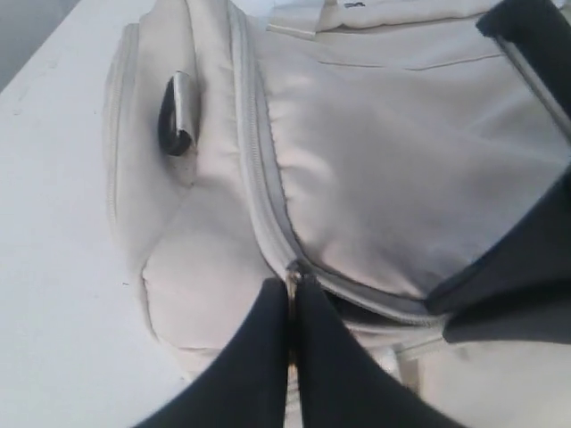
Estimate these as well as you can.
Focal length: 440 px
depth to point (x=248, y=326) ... 9.0cm.
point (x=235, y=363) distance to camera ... 7.7cm.
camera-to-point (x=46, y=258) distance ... 42.3cm.
